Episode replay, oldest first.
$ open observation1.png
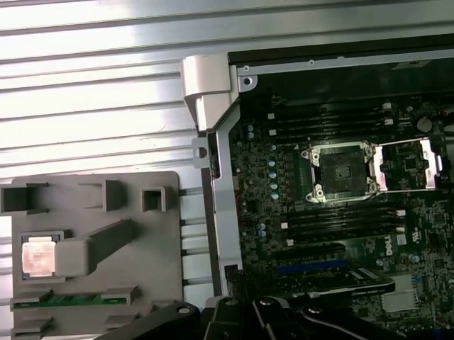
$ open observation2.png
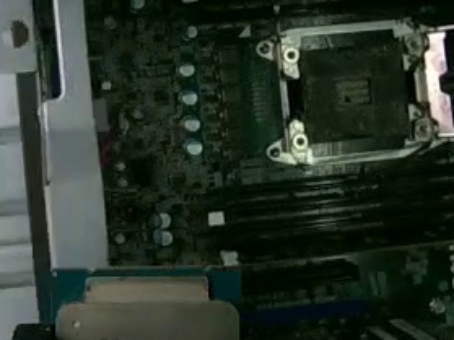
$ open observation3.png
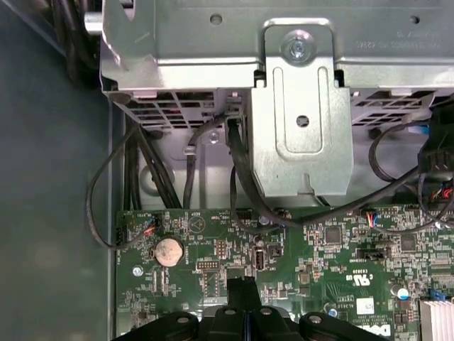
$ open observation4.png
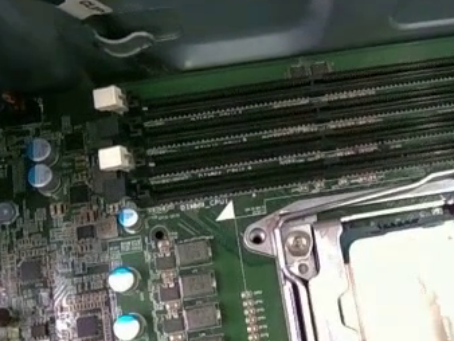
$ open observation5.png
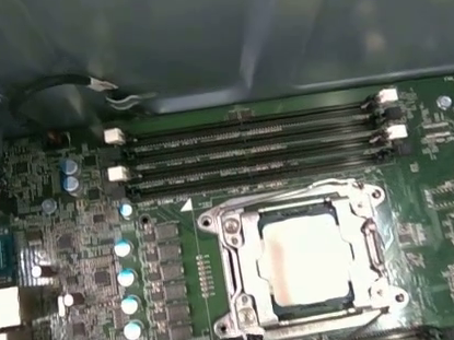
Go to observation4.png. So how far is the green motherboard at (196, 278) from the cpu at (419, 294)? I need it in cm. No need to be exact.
7 centimeters
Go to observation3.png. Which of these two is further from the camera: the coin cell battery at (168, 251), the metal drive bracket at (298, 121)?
The coin cell battery
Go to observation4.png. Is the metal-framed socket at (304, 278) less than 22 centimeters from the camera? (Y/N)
Y
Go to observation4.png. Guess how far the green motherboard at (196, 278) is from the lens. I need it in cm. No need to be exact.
17 centimeters
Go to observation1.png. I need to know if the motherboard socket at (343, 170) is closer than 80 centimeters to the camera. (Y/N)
Y
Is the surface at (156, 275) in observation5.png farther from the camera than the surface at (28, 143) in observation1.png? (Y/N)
N
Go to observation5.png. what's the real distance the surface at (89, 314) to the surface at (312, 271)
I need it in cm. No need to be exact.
12 centimeters
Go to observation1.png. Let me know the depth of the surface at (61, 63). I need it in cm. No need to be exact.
38 centimeters
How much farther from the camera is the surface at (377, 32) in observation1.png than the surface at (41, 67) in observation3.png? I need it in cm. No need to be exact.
26 centimeters
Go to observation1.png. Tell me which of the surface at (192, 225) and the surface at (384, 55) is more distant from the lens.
The surface at (192, 225)
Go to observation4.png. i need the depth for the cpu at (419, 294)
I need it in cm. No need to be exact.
16 centimeters
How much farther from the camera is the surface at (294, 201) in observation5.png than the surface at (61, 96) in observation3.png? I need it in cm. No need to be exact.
8 centimeters
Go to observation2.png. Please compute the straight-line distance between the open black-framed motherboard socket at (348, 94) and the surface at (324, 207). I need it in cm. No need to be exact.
6 centimeters
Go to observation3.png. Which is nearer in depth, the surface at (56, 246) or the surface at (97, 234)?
The surface at (56, 246)
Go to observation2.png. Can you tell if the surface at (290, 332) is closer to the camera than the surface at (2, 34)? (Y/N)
N
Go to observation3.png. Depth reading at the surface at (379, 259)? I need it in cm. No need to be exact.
21 centimeters
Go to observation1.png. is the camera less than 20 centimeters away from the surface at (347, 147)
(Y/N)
N
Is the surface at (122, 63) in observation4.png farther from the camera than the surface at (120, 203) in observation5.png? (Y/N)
N
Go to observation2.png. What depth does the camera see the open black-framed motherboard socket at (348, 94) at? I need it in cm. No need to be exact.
36 centimeters
